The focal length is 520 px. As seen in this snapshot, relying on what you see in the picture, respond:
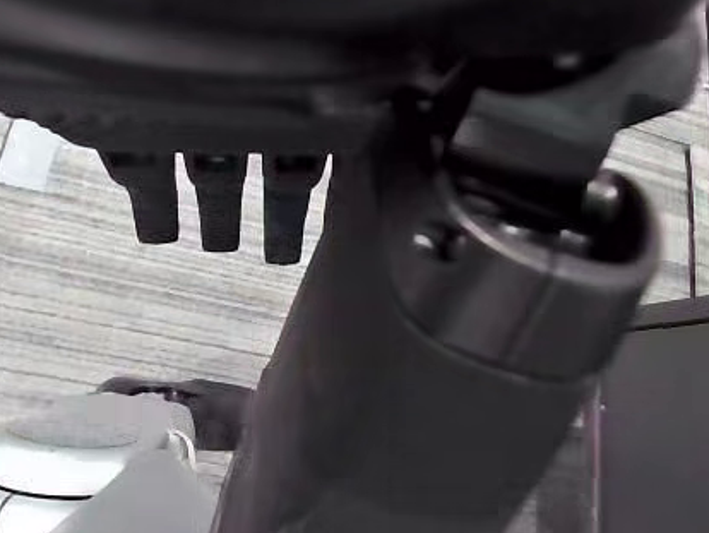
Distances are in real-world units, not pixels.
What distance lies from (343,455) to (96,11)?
62 millimetres

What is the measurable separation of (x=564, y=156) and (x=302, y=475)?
2.28 inches

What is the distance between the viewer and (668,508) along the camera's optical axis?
385 mm

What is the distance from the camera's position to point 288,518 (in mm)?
87

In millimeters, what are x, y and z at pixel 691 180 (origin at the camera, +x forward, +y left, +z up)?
(922, -537, 141)

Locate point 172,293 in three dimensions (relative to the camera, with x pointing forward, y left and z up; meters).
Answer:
(0.618, 0.225, -0.034)

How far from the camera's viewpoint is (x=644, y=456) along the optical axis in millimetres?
409

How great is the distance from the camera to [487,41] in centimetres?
5.0

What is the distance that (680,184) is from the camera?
2.996 feet

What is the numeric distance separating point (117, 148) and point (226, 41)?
0.030 m

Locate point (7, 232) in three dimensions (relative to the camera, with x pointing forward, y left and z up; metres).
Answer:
(0.568, 0.412, 0.041)

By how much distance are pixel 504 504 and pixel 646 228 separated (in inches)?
1.61

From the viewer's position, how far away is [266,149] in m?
0.066

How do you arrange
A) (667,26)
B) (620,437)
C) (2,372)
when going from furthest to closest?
1. (2,372)
2. (620,437)
3. (667,26)

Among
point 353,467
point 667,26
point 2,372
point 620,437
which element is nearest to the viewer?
point 667,26

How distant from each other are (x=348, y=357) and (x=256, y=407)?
42mm

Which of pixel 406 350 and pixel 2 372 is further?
pixel 2 372

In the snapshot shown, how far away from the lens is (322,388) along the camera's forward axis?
0.074 metres

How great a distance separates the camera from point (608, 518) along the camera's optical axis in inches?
16.75

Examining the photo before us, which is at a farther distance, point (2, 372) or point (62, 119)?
point (2, 372)

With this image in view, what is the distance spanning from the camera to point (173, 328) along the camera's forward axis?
0.609 m

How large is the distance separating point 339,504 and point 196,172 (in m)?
0.079
